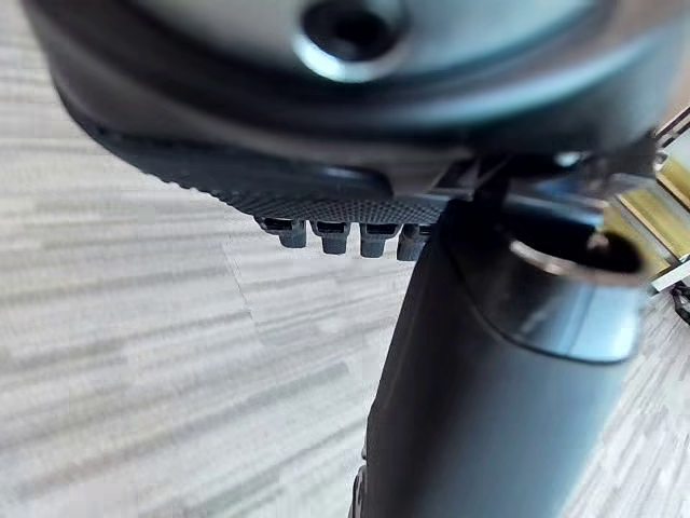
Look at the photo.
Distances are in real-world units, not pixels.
How far apart, point to point, are the point at column 30, row 466 and the point at column 105, row 251?
36.5 centimeters
Let me know the depth of the point at column 401, row 426.
6.5 centimeters
So how far away from us is the point at column 411, row 305 in this picture?
6.5 centimeters
distance camera the point at column 143, row 410
52.3 centimeters
i need the depth for the point at column 61, row 308
54.1 centimeters
Say how far the point at column 544, row 485 is from the point at column 401, row 426.
2.6 centimeters
Report the depth value at the point at column 30, row 466.
42.8 centimeters
